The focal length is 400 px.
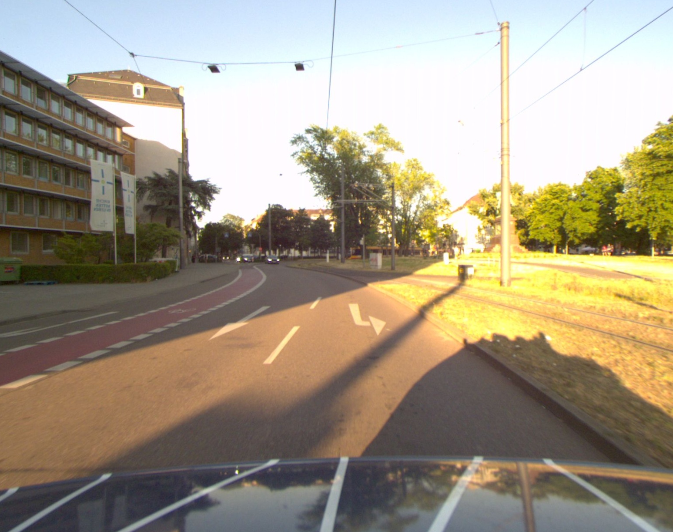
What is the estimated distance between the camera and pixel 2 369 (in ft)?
21.5

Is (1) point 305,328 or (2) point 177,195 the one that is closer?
(1) point 305,328

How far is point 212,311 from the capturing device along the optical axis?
12.7 metres

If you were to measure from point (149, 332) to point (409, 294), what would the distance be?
8.62 m

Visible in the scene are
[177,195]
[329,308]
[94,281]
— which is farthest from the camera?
[177,195]

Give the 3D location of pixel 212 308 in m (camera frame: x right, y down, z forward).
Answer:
(-4.15, 1.43, 13.40)

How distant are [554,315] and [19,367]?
11.3 metres

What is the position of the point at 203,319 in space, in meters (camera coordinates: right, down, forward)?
(-3.68, 1.49, 11.13)

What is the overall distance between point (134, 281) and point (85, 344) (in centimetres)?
1583

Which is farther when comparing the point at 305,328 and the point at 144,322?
the point at 144,322

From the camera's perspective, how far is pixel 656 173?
4326cm

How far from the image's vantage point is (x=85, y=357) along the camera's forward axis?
712 centimetres

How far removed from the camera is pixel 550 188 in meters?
75.7

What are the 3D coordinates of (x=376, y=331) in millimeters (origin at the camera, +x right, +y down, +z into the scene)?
(857, 1402, 8451)

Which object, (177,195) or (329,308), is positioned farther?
(177,195)

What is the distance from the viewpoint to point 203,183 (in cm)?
4503

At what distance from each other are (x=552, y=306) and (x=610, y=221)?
2497 inches

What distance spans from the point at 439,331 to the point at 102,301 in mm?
14070

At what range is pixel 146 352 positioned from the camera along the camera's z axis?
7.38 meters

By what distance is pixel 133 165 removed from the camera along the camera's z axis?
4831 cm

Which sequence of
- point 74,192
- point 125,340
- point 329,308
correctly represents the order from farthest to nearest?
1. point 74,192
2. point 329,308
3. point 125,340

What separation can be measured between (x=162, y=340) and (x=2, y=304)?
396 inches

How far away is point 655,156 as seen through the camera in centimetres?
4323
